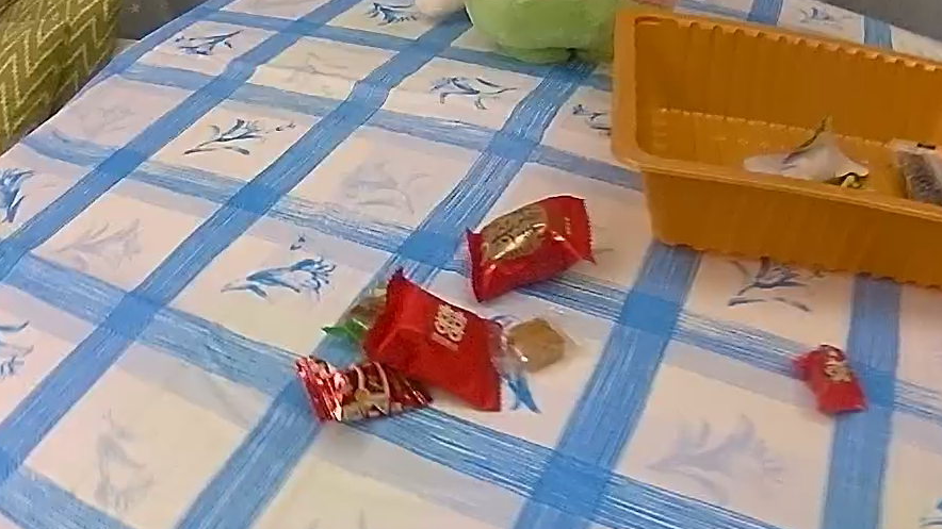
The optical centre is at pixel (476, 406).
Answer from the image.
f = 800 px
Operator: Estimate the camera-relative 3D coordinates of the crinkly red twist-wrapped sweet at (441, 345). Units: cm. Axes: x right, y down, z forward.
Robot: (-0.2, -0.8, 33.6)
